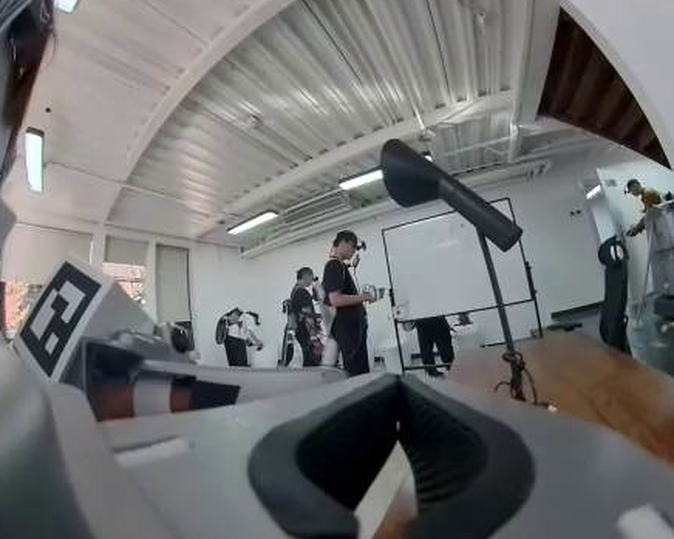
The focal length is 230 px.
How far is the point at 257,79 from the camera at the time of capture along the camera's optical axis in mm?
1668

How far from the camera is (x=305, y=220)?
435.4cm

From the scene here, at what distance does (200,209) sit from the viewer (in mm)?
3879

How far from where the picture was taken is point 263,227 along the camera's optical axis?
4.755 m

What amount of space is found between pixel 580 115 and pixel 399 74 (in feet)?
6.675

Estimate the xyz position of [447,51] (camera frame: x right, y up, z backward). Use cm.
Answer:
(78.4, 181.6, -132.8)

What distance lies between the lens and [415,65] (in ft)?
4.958

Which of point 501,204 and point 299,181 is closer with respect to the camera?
point 501,204

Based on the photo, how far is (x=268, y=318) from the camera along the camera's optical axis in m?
5.186

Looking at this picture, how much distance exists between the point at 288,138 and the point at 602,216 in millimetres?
4561

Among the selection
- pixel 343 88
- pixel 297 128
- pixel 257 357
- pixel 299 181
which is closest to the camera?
pixel 343 88

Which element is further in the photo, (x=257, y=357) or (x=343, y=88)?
(x=257, y=357)

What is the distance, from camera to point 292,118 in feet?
7.118

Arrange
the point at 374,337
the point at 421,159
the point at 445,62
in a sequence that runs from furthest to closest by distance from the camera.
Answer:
the point at 374,337
the point at 445,62
the point at 421,159

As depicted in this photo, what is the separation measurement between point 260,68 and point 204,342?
4735 mm

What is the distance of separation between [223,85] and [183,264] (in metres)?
3.963

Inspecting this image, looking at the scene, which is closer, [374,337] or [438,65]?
[438,65]

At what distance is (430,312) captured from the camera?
6.222 feet

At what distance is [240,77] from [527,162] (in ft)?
11.787

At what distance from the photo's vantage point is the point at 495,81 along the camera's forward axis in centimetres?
150.9

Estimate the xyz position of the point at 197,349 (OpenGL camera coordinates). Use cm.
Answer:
(-282.7, -156.3, -446.2)

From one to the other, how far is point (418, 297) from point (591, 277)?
9.575ft

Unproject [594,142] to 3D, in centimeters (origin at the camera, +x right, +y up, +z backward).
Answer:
(338.0, 179.3, -167.9)
